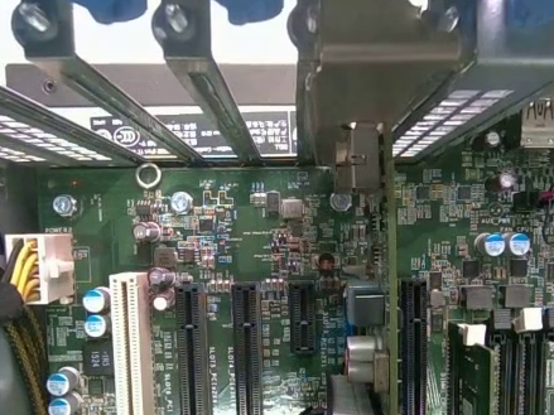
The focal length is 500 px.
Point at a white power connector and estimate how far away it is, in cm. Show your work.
Pixel: (54, 247)
Endpoints: (38, 234), (43, 303)
Size in pixels = √((43 − 38)² + (303 − 234)²) = 69 px
Real size ≈ 2.2 cm
Depth = focal length × real size ÷ size in pixels = 500 × 2.2 ÷ 69 = 15.9 cm
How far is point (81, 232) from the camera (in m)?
0.180
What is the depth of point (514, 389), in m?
0.192
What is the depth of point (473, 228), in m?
0.189
